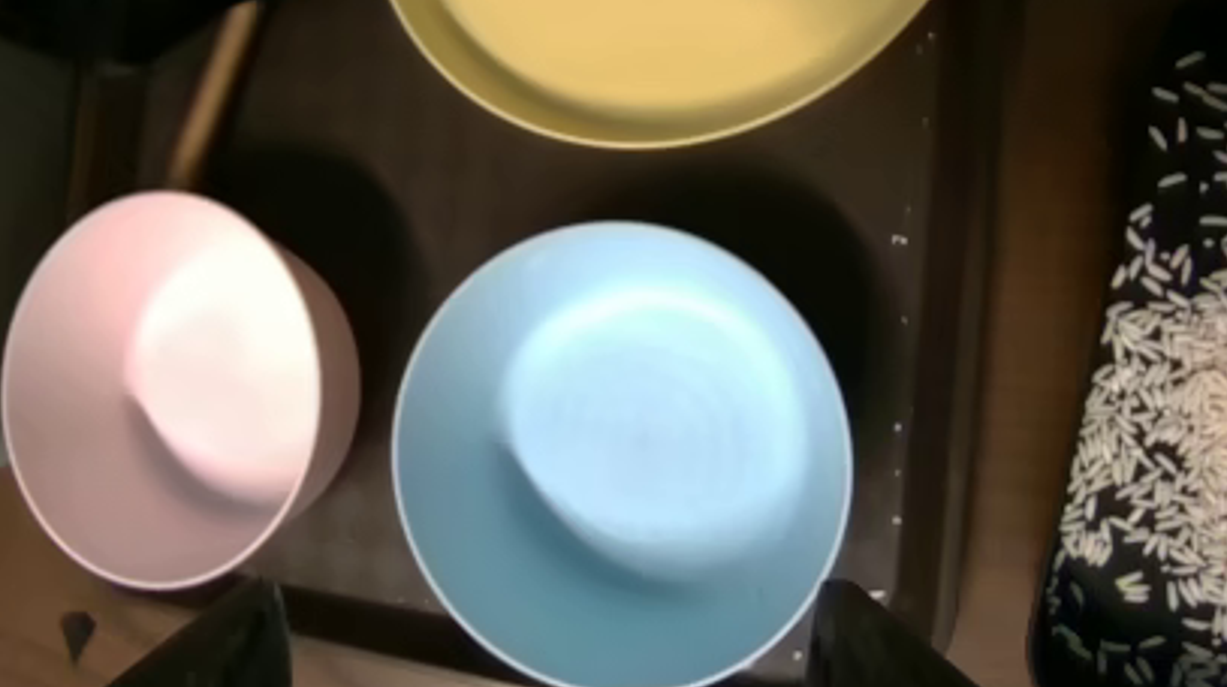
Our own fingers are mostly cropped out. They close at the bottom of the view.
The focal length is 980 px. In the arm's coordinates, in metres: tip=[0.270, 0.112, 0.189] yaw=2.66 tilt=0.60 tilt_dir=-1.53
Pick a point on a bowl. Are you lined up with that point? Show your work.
Bowl: at (622, 450)
Spot straight below the gripper: (763, 487)
Error right in the image: about -0.042 m
Error up in the image: about 0.009 m
Image right, in the arm's axes = (cos(yaw), sin(yaw)) = (cos(2.66), sin(2.66)) = (-0.886, 0.463)
Image up, in the arm's axes = (-sin(yaw), cos(yaw)) = (-0.463, -0.886)
Move = error right * image right + error up * image up = -0.042 * (-0.886, 0.463) + 0.009 * (-0.463, -0.886) = (0.033, -0.027) m
Goal = tip + move = (0.270, 0.112) + (0.033, -0.027) = (0.303, 0.085) m
Distance to move = sqrt(0.033^2 + (-0.027)^2) = 0.043 m
Lined up (within 0.02 m)? 0.043 >= 0.02, so no
